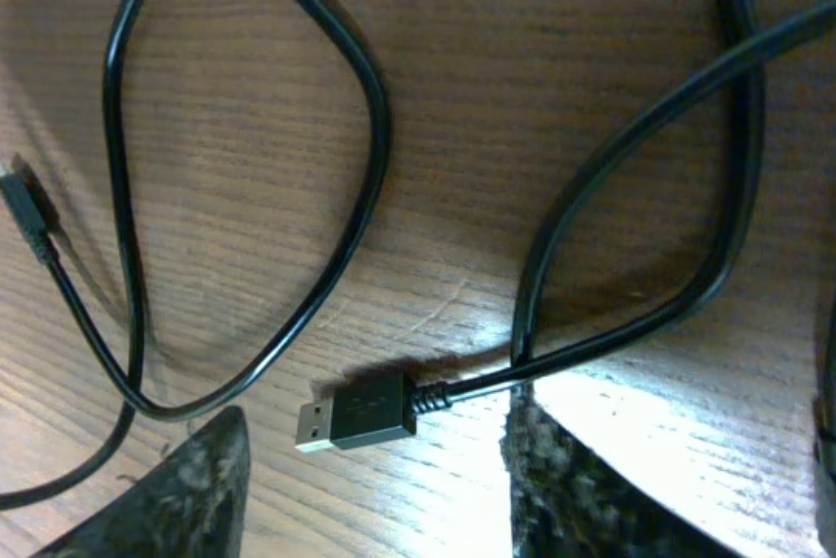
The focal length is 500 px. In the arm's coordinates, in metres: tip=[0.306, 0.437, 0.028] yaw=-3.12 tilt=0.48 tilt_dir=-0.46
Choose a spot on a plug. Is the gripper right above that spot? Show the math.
Plug: at (363, 417)
Going straight down, the gripper lands at: (419, 398)
Gap right in the image ≈ -0.013 m
Gap up in the image ≈ -0.007 m
Image right, in the arm's axes = (cos(yaw), sin(yaw)) = (cos(-3.12), sin(-3.12)) = (-1.000, -0.022)
Image up, in the arm's axes = (-sin(yaw), cos(yaw)) = (0.022, -1.000)
Move = gap right × image right + gap up × image up = -0.013 × (-1.000, -0.022) + (-0.007) × (0.022, -1.000) = (0.013, 0.007) m
Goal = tip + move = (0.306, 0.437) + (0.013, 0.007) = (0.319, 0.444) m
Length of the move = √(0.013² + 0.007²) = 0.015 m
Lined up (within 0.02 m)? 0.015 < 0.02, so yes
